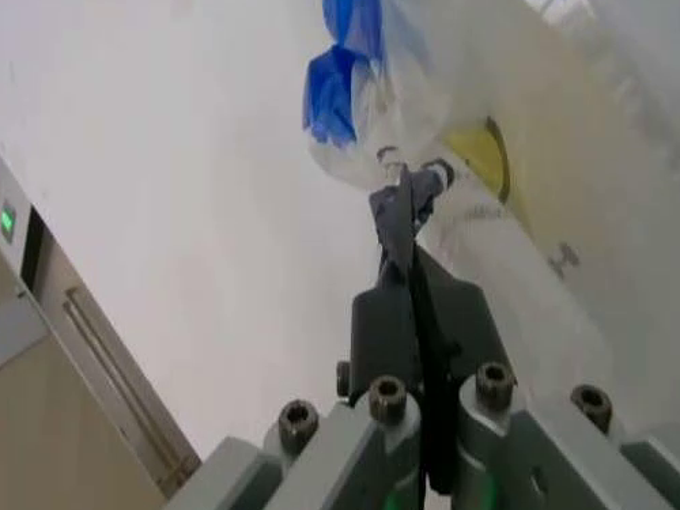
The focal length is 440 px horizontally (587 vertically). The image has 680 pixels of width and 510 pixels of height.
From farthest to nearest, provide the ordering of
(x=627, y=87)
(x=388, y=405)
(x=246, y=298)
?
1. (x=246, y=298)
2. (x=627, y=87)
3. (x=388, y=405)

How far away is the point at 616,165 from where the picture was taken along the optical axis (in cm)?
39.5

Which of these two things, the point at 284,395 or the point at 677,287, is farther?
the point at 284,395

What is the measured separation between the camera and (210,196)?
27.72 inches

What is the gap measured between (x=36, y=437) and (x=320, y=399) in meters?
1.83

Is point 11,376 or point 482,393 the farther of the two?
point 11,376

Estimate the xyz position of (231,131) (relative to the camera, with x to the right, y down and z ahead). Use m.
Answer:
(-0.155, -0.133, 0.646)

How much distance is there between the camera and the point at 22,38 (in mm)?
828

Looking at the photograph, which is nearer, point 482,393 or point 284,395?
point 482,393

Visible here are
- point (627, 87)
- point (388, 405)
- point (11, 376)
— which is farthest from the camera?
point (11, 376)

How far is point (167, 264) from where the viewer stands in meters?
0.80

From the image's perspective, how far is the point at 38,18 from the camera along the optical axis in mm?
787

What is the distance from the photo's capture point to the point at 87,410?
2119mm

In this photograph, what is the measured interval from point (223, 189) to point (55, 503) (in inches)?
70.37

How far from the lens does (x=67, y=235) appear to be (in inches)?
37.25

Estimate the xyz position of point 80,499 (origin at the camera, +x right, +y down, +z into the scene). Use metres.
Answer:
(-1.125, 0.799, 1.932)

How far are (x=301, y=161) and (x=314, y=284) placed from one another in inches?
5.43

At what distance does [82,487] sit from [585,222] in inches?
86.98

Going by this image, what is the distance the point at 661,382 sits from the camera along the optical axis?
1.365 feet

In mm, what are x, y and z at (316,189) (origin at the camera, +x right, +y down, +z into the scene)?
(-32, -66, 603)

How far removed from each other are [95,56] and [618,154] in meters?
0.76

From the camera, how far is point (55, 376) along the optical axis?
210.1 cm

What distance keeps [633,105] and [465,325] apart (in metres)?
0.37
